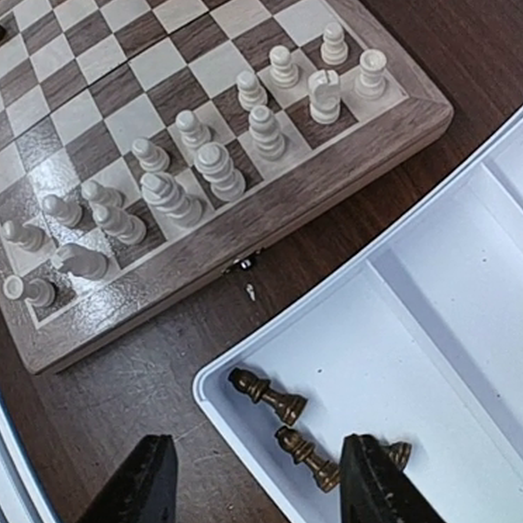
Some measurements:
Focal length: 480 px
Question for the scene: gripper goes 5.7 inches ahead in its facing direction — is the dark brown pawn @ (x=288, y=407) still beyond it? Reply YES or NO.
NO
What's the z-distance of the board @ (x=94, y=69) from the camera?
11.5 inches
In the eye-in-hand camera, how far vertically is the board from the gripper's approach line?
2.0 inches up
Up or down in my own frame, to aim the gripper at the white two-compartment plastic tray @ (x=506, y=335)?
down
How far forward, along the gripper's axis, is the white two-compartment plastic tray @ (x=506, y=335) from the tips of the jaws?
4.7 inches
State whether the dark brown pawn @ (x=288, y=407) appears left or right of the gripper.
right
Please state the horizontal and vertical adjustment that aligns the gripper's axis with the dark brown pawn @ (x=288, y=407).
0.7 inches right, then 3.8 inches down
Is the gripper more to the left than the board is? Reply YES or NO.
NO
